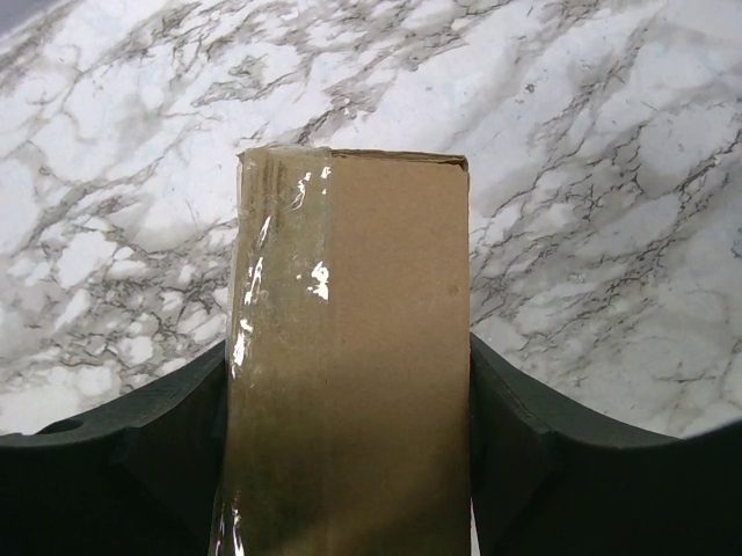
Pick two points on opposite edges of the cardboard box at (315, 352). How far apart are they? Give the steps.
Physical span: about 6.0 cm
Opposite edges: (230, 352), (467, 352)
Span in the image = 467 - 230 = 237 px
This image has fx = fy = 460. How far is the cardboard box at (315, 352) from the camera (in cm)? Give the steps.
Depth = focal length * physical span / span in the image = 460 * 6.0 / 237 = 11.6 cm
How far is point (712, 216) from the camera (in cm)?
29.6
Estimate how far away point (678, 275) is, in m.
0.294
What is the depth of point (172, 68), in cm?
39.5
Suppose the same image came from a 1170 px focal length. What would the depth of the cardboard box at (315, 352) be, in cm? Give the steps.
Depth = focal length * physical span / span in the image = 1170 * 6.0 / 237 = 29.6 cm
